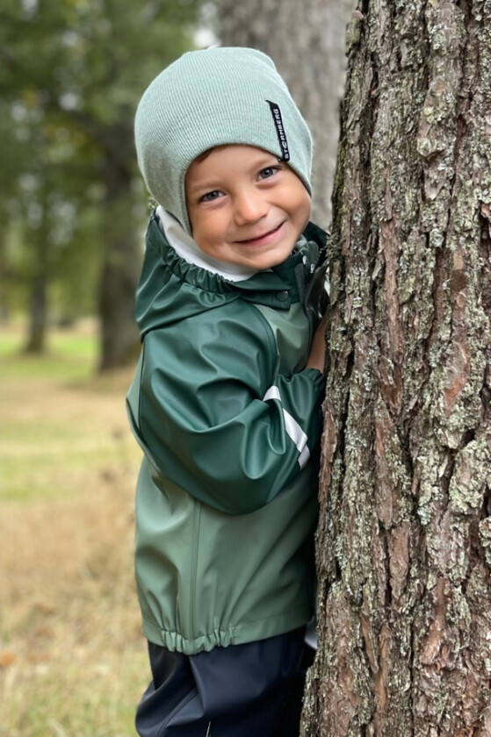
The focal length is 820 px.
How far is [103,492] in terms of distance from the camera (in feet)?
18.6

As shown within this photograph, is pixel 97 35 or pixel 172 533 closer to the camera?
pixel 172 533

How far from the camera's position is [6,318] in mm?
46281

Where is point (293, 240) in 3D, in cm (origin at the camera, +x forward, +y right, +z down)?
(168, 10, -26)

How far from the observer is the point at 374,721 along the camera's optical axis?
4.70 feet

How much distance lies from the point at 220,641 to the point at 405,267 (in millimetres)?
816

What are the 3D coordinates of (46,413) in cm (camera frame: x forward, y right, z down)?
(1189, -289, 66)

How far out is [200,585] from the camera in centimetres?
159

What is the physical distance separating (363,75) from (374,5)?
12 centimetres

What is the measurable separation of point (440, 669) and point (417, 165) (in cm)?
82

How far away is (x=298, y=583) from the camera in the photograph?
1.70 m

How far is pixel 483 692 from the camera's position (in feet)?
4.25

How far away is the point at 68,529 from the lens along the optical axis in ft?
16.2

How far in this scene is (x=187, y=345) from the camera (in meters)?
1.55

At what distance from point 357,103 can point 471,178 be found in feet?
0.99

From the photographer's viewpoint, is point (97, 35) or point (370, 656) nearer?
point (370, 656)

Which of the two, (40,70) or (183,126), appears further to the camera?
(40,70)

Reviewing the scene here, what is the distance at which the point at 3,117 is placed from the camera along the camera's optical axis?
50.8 feet

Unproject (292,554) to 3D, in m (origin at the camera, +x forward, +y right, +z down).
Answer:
(1.69, 0.10, 0.38)

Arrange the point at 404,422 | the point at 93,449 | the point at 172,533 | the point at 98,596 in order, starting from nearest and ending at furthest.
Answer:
the point at 404,422
the point at 172,533
the point at 98,596
the point at 93,449

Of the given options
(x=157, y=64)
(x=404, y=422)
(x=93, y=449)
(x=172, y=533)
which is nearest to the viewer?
(x=404, y=422)

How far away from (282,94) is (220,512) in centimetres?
86

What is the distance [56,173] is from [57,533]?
13779 mm
